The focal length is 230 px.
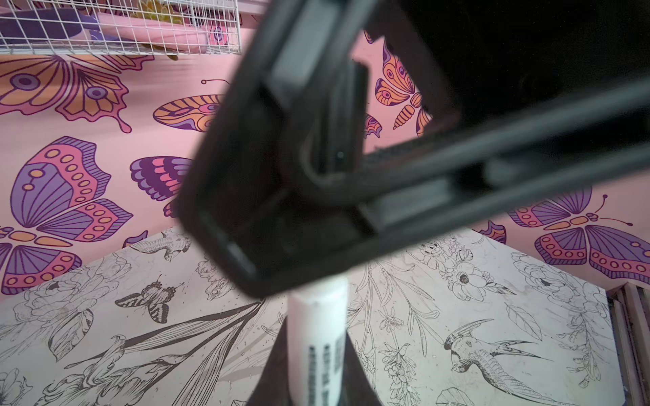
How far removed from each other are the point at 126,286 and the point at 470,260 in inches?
25.20

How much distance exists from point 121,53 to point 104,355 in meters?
0.347

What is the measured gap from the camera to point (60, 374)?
10.95 inches

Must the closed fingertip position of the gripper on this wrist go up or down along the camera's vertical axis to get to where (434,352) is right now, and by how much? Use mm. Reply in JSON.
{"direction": "down", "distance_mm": 153}

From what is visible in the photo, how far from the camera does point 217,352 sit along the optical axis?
30.8 cm

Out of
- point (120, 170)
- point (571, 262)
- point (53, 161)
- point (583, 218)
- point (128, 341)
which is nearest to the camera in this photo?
point (128, 341)

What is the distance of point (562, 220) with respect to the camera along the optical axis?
0.470m

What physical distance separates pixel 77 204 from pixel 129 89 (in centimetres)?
20.4

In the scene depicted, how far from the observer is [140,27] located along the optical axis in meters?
0.246

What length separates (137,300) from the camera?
1.188 ft

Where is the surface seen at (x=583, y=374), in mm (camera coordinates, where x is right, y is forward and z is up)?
(369, 310, -222)

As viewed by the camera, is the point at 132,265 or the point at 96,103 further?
the point at 132,265

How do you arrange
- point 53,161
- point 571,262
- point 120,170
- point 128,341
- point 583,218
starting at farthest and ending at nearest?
point 571,262, point 583,218, point 120,170, point 53,161, point 128,341

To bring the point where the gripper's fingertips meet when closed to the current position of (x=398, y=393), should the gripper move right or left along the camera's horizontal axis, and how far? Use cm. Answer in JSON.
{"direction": "right", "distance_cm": 10.8}

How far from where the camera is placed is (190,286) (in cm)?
38.8

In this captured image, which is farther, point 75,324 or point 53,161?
point 53,161

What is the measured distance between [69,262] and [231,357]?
354 millimetres

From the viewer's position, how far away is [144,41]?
0.254 meters

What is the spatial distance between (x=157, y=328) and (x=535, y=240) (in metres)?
0.749

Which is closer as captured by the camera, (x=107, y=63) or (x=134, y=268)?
(x=107, y=63)

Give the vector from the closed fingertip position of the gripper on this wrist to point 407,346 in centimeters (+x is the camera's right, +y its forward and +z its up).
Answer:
(13.8, 23.3, -14.8)

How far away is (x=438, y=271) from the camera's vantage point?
0.439 m

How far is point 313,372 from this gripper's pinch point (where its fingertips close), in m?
0.043

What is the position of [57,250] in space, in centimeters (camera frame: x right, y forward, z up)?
(-43.6, 39.0, -8.4)

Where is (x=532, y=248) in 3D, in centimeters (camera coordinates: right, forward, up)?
(50.1, 51.9, -10.7)

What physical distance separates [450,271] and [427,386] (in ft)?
0.709

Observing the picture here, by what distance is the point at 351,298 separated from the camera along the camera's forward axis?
38.5 centimetres
